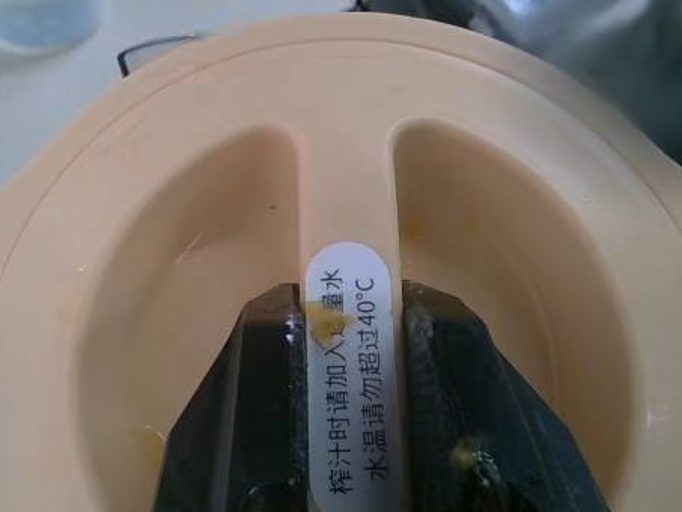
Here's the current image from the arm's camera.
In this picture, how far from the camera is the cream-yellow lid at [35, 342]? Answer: It's 8.8 centimeters away.
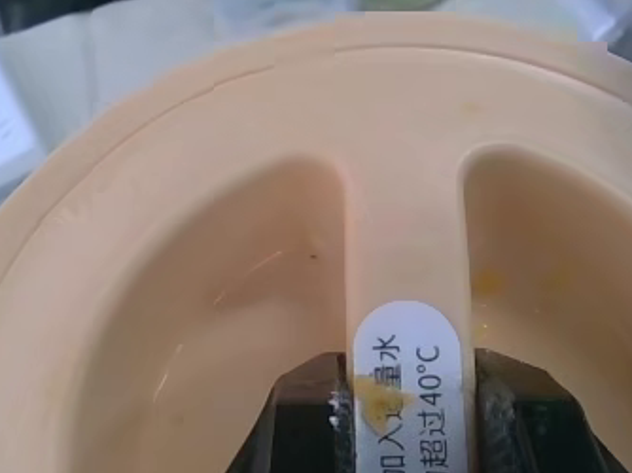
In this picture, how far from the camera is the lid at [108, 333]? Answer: It's 10.4 centimeters away.
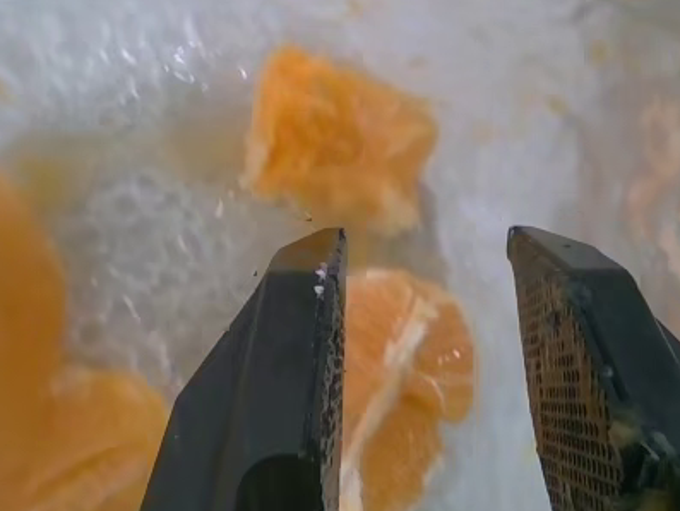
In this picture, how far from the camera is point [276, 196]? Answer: It's 16.4 centimeters away.
